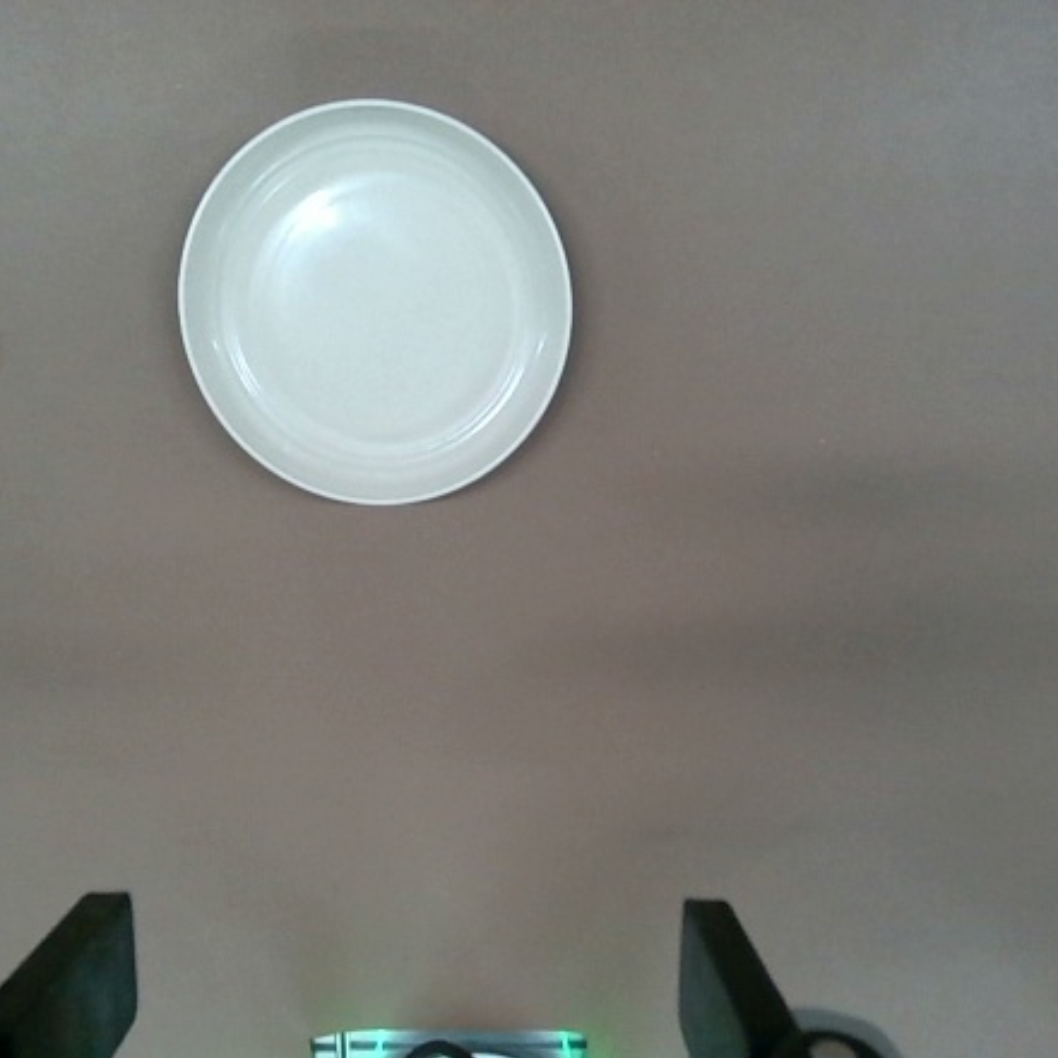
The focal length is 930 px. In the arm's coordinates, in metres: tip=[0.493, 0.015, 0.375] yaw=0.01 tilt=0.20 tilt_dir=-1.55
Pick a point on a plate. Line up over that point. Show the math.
Plate: pixel (378, 289)
Going straight down, the gripper lands at: (448, 486)
Gap right in the image: about -0.034 m
Gap up in the image: about 0.102 m
Image right, in the arm's axes = (cos(yaw), sin(yaw)) = (cos(0.01), sin(0.01)) = (1.000, 0.010)
Image up, in the arm's axes = (-sin(yaw), cos(yaw)) = (-0.010, 1.000)
Move = gap right * image right + gap up * image up = -0.034 * (1.000, 0.010) + 0.102 * (-0.010, 1.000) = (-0.035, 0.102) m
Goal = tip + move = (0.493, 0.015) + (-0.035, 0.102) = (0.458, 0.117) m
Length of the move = sqrt((-0.035)^2 + 0.102^2) = 0.108 m
Already lined up (within 0.02 m)? 0.108 >= 0.02, so no
